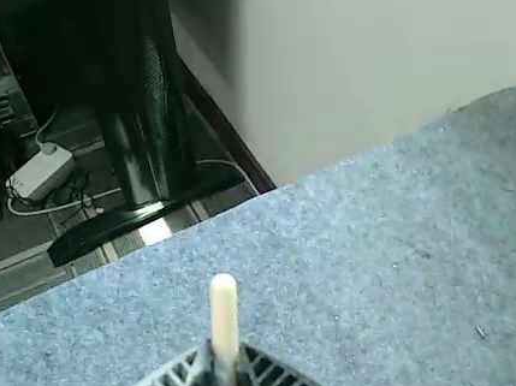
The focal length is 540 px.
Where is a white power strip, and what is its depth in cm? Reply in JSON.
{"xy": [41, 172], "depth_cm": 137.9}
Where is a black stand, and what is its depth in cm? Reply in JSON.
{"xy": [128, 99], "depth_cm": 106.8}
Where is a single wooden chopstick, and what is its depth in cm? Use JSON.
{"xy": [224, 304], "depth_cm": 12.5}
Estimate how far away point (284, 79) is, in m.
1.069
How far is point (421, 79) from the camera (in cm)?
73.8
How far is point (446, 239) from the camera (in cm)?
45.5
